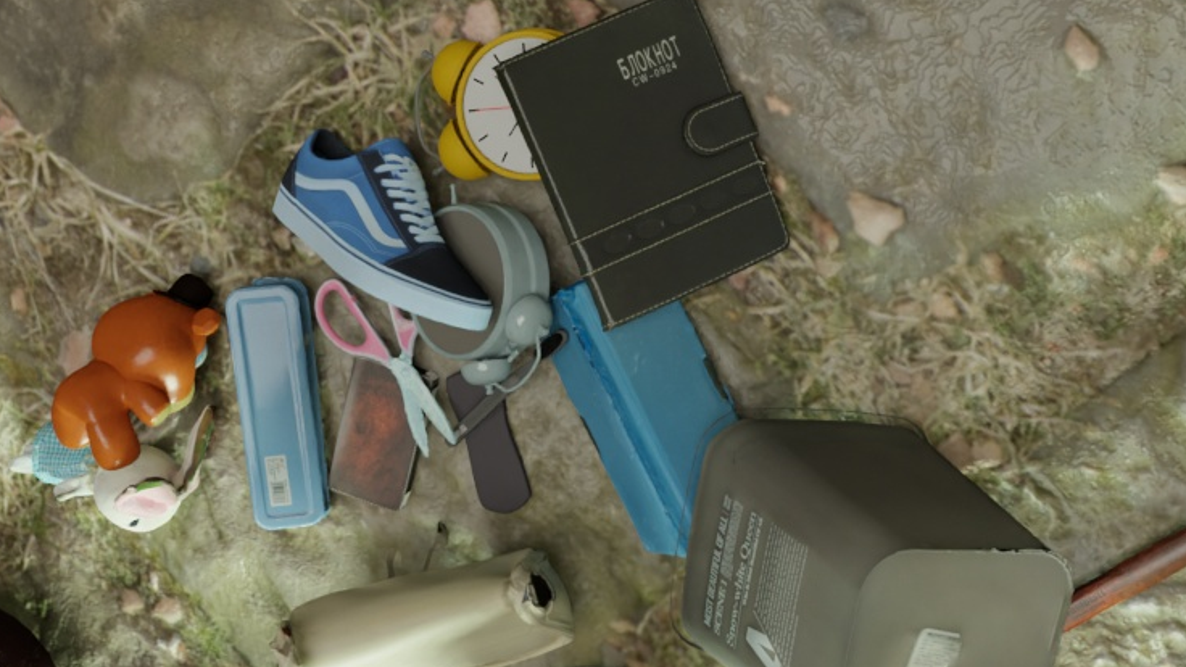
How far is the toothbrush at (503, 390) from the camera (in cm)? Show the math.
Opposite edges: (454, 430), (566, 336)
Actual span parallel to the image plane ≈ 11.5 cm
Apparent span = √((566 − 454)² + (430 − 336)²) = 146 px
Focal length ≈ 1480 px
Distance from the camera = focal length × actual span ÷ apparent span = 1480 × 11.5 ÷ 146 = 116.6 cm
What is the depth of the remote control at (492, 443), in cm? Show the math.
Opposite edges: (459, 373), (504, 513)
Actual span parallel to the image plane ≈ 12.1 cm
Apparent span = √((504 − 459)² + (513 − 373)²) = 147 px
Distance from the camera = focal length × actual span ÷ apparent span = 1480 × 12.1 ÷ 147 = 121.8 cm
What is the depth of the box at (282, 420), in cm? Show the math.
Opposite edges: (262, 278), (290, 529)
Actual span parallel to the image plane ≈ 21.2 cm
Apparent span = √((290 − 262)² + (529 − 278)²) = 253 px
Distance from the camera = focal length × actual span ÷ apparent span = 1480 × 21.2 ÷ 253 = 124.0 cm
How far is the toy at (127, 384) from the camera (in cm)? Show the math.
Opposite edges: (206, 282), (95, 465)
Actual span parallel to the image plane ≈ 17.6 cm
Apparent span = √((206 − 95)² + (465 − 282)²) = 214 px
Distance from the camera = focal length × actual span ÷ apparent span = 1480 × 17.6 ÷ 214 = 121.7 cm
